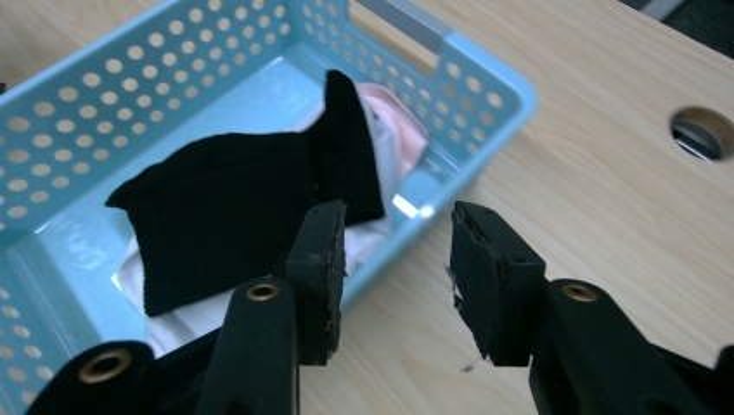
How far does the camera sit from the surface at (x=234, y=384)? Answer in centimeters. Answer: The depth is 5.0 centimeters.
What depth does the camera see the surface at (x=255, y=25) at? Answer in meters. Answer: I'd estimate 0.279 meters.
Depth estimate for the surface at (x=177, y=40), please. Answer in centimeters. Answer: Its depth is about 24.5 centimeters.
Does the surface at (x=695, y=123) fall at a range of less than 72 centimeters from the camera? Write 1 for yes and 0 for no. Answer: 1
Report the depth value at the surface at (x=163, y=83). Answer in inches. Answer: Somewhere near 10.1 inches.
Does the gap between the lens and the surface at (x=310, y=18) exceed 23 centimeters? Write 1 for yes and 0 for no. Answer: 1
